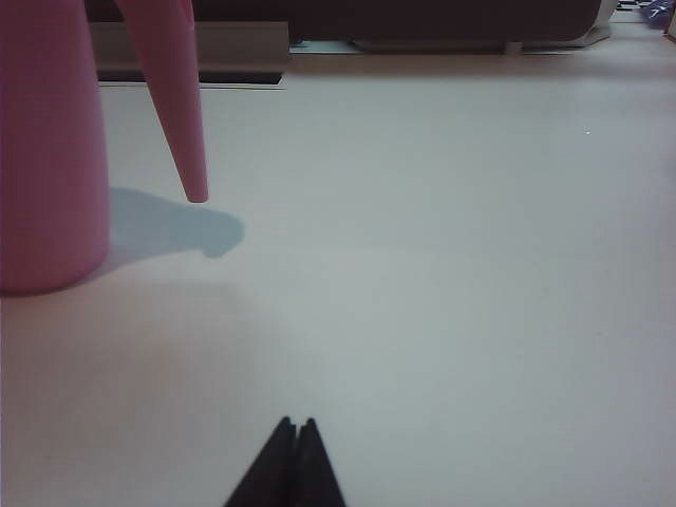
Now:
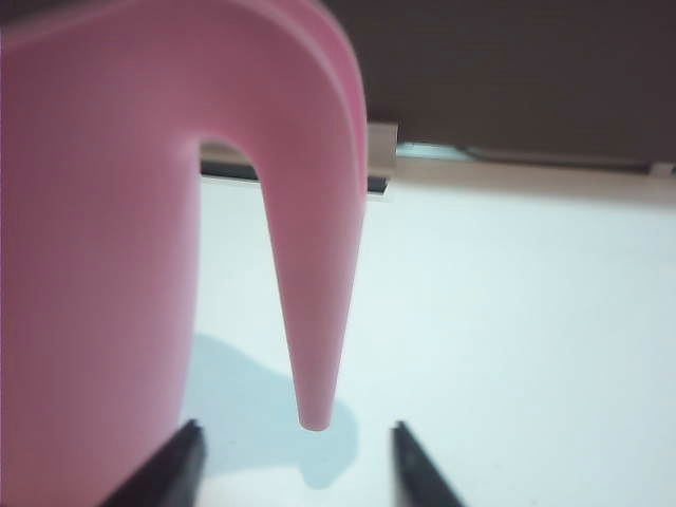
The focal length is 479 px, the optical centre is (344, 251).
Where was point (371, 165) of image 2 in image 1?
[268, 63]
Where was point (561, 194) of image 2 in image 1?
[427, 74]
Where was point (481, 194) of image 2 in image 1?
[360, 79]
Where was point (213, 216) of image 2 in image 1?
[125, 111]
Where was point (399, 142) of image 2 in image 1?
[294, 40]
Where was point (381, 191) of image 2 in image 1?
[276, 83]
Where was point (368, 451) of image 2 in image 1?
[248, 237]
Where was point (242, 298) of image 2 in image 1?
[153, 164]
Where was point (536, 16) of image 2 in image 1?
out of view
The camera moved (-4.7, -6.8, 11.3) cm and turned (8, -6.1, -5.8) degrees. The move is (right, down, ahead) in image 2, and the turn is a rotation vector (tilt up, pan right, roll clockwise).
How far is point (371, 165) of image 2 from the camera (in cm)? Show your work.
Match in image 1: (268, 63)
Lens distortion: small
Corrected for the turn = (268, 63) rotated by (-8, 6.1, 5.8) degrees = (337, 134)
Parallax in x = 337 - 371 = -34 px
Pixels from centre = 337 - 344 = -7 px
Depth = (focal length * move right - pixels from centre * move ahead) / parallax = (479 * (-4.7) - (-7) * 11.3) / (-34) = (-2251.3 - (-79.1)) / (-34) = -2172.2 / (-34) = 63.9 cm
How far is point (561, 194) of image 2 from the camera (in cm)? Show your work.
Match in image 1: (427, 74)
Lens distortion: small
Corrected for the turn = (427, 74) rotated by (-8, 6.1, 5.8) degrees = (490, 155)
Parallax in x = 490 - 561 = -71 px
Pixels from centre = 490 - 344 = 146 px
Depth = (focal length * move right - pixels from centre * move ahead) / parallax = (479 * (-4.7) - 146 * 11.3) / (-71) = (-2251.3 - 1649.8) / (-71) = -3901.1 / (-71) = 54.9 cm
